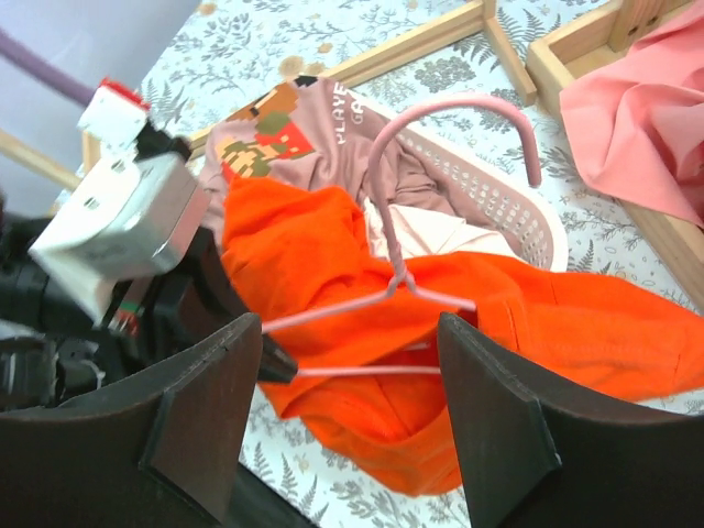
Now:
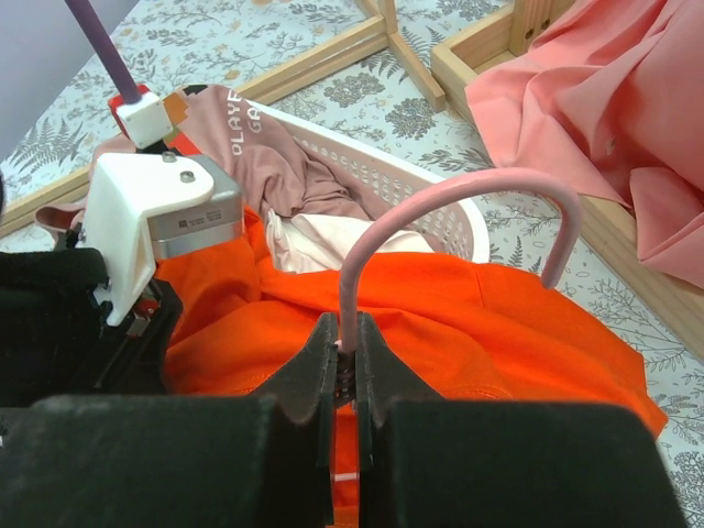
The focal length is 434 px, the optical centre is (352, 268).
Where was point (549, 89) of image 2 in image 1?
[645, 101]
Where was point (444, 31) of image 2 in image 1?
[542, 16]
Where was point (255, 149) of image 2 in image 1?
[356, 140]
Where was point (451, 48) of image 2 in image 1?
[549, 45]
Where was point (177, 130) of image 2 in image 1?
[287, 119]
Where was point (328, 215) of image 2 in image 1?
[418, 207]
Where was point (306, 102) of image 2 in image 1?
[397, 84]
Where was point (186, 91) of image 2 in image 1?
[297, 82]
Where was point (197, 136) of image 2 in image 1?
[305, 126]
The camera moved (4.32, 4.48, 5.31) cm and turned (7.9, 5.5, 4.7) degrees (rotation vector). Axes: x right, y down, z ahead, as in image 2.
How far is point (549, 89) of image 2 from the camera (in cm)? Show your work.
Same point in image 1: (645, 101)
Lens distortion: small
With the camera's turn undone = (645, 101) rotated by (-7.9, -5.5, -4.7) degrees = (566, 154)
Disparity in y = 154 − 89 = 65 px
Pixels from centre = 154 − 268 = -114 px
Depth = (focal length × move down − pixels from centre × move ahead) ÷ disparity = (434 × 4.48 − (-114) × 5.31) ÷ 65 = (1944.32 − (-605.34)) ÷ 65 = 2549.66 ÷ 65 = 39.2 cm
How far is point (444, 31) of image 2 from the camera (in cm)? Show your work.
Same point in image 1: (542, 16)
Lens distortion: small
With the camera's turn undone = (542, 16) rotated by (-7.9, -5.5, -4.7) degrees = (467, 86)
Disparity in y = 86 − 31 = 55 px
Pixels from centre = 86 − 268 = -182 px
Depth = (focal length × move down − pixels from centre × move ahead) ÷ disparity = (434 × 4.48 − (-182) × 5.31) ÷ 55 = (1944.32 − (-966.42)) ÷ 55 = 2910.74 ÷ 55 = 52.9 cm
